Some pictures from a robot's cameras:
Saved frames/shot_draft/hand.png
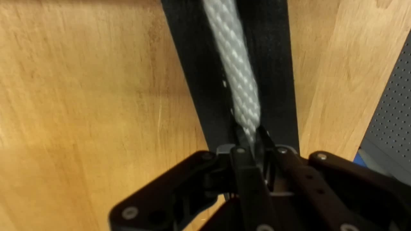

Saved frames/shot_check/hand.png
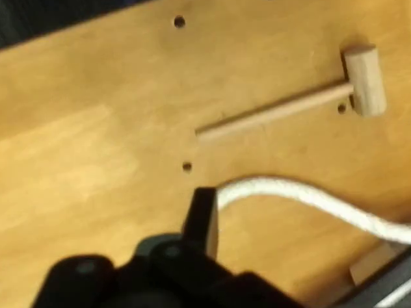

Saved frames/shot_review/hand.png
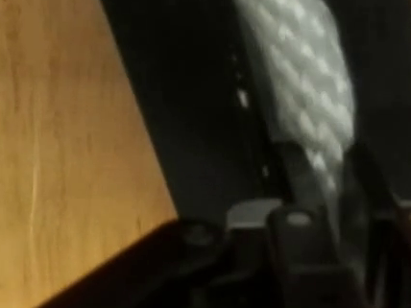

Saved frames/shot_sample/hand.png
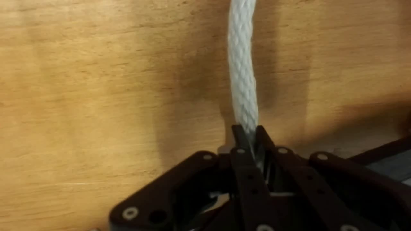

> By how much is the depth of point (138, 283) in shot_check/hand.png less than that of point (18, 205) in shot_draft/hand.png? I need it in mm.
148 mm.
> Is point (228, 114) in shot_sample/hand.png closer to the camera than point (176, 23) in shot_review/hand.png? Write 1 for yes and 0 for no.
0
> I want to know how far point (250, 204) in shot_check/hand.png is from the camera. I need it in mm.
Approx. 471 mm.
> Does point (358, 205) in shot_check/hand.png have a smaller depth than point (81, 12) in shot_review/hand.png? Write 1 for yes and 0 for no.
0
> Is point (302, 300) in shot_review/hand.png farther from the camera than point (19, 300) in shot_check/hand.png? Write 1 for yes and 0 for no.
0
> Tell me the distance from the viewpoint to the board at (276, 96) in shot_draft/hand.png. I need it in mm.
Approx. 164 mm.
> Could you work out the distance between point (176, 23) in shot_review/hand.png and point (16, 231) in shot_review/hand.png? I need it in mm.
Approx. 119 mm.
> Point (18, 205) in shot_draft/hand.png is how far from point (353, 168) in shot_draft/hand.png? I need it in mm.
Approx. 325 mm.
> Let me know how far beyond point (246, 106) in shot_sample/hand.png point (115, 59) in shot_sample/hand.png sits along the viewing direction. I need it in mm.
Approx. 24 mm.
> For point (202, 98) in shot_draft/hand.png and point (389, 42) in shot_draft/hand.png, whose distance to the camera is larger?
Point (389, 42) in shot_draft/hand.png.
